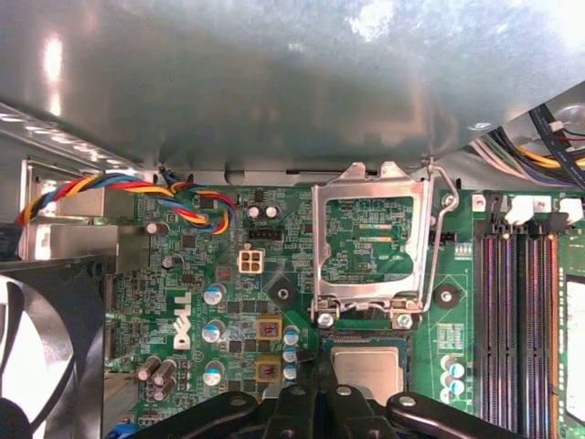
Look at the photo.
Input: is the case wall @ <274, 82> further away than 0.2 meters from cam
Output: No
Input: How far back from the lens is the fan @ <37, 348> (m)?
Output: 0.106 meters
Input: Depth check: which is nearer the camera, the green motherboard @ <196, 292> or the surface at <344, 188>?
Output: The surface at <344, 188>
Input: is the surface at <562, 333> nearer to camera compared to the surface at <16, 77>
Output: No
